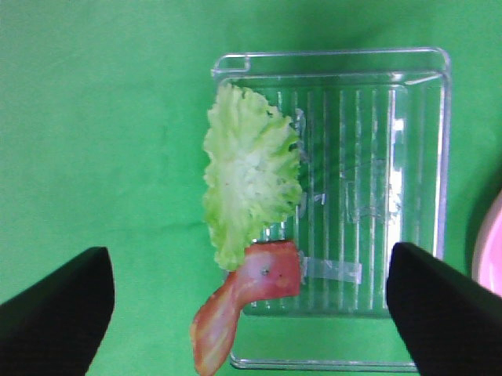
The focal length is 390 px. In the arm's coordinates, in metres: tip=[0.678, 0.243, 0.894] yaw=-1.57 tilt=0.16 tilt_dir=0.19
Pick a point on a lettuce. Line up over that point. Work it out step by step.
Lettuce: pixel (253, 192)
Spot straight below the gripper: (251, 172)
Error right in the picture: about 0.002 m
Error up in the picture: about -0.014 m
Picture right, in the arm's axes = (cos(yaw), sin(yaw)) = (cos(-1.57), sin(-1.57)) = (0.001, -1.000)
Picture up, in the arm's axes = (-sin(yaw), cos(yaw)) = (1.000, 0.001)
Move = error right * picture right + error up * picture up = 0.002 * (0.001, -1.000) + (-0.014) * (1.000, 0.001) = (-0.014, -0.002) m
New position = tip + move = (0.678, 0.243) + (-0.014, -0.002) = (0.664, 0.241) m
Distance to move = sqrt((-0.014)^2 + (-0.002)^2) = 0.014 m
Lined up before the move (within 0.02 m)? 0.014 < 0.02, so yes
